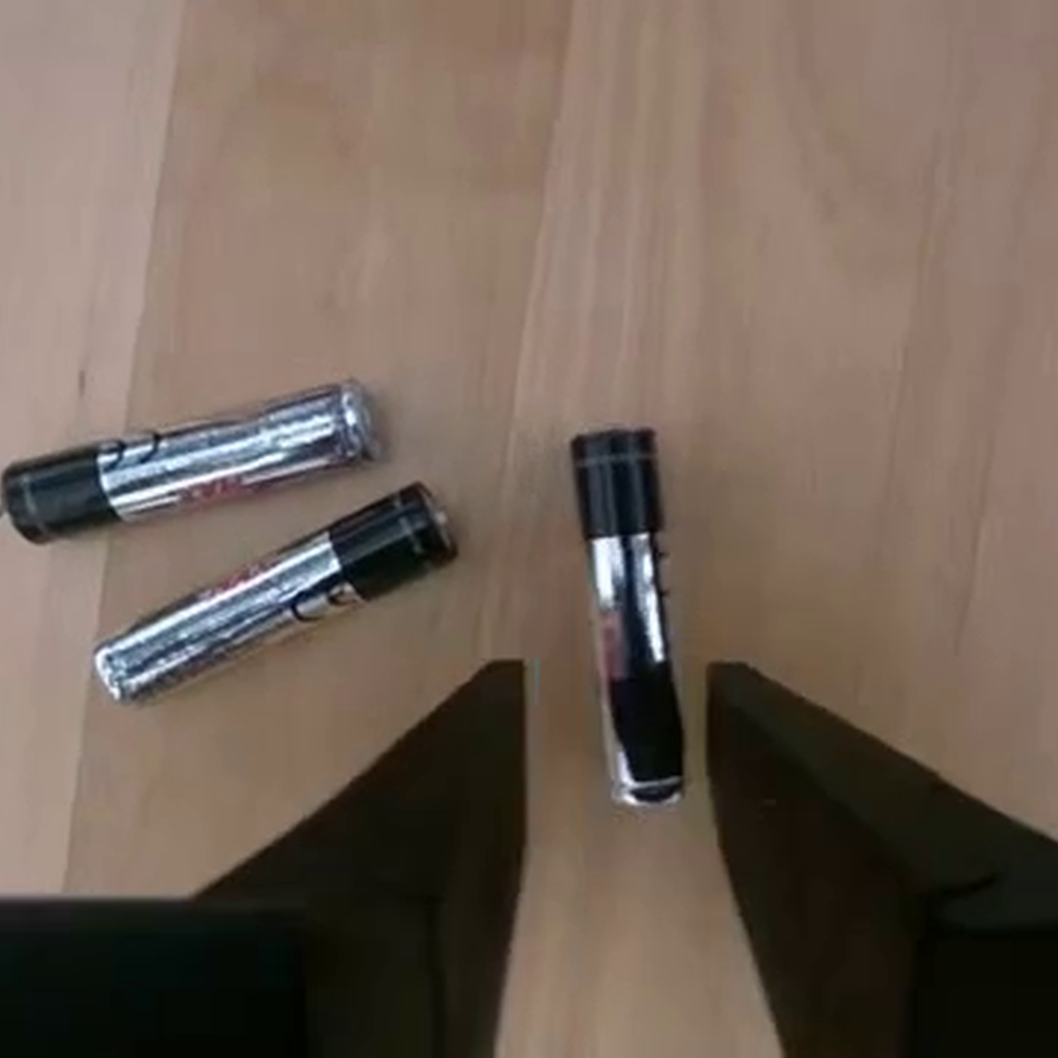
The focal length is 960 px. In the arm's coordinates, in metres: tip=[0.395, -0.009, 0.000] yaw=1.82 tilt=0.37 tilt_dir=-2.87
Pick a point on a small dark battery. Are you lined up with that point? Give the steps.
Small dark battery: at (615, 454)
Where the gripper would land: (636, 704)
Offset right in the image ≈ -0.002 m
Offset up in the image ≈ 0.028 m
Image right, in the arm's axes = (cos(yaw), sin(yaw)) = (cos(1.82), sin(1.82)) = (-0.247, 0.969)
Image up, in the arm's axes = (-sin(yaw), cos(yaw)) = (-0.969, -0.247)
Move = offset right · image right + offset up · image up = -0.002 · (-0.247, 0.969) + 0.028 · (-0.969, -0.247) = (-0.027, -0.009) m
New position = tip + move = (0.395, -0.009) + (-0.027, -0.009) = (0.368, -0.018) m
Distance to move = √((-0.027)² + (-0.009)²) = 0.028 m
Lined up (within 0.02 m)? 0.028 ≥ 0.02, so no
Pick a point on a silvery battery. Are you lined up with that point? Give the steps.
Silvery battery: at (386, 542)
Where the gripper would land: (636, 704)
Offset right in the image ≈ -0.029 m
Offset up in the image ≈ 0.019 m
Image right, in the arm's axes = (cos(yaw), sin(yaw)) = (cos(1.82), sin(1.82)) = (-0.247, 0.969)
Image up, in the arm's axes = (-sin(yaw), cos(yaw)) = (-0.969, -0.247)
Move = offset right · image right + offset up · image up = -0.029 · (-0.247, 0.969) + 0.019 · (-0.969, -0.247) = (-0.011, -0.033) m
New position = tip + move = (0.395, -0.009) + (-0.011, -0.033) = (0.384, -0.042) m
Distance to move = √((-0.011)² + (-0.033)²) = 0.035 m
Lined up (within 0.02 m)? 0.035 ≥ 0.02, so no
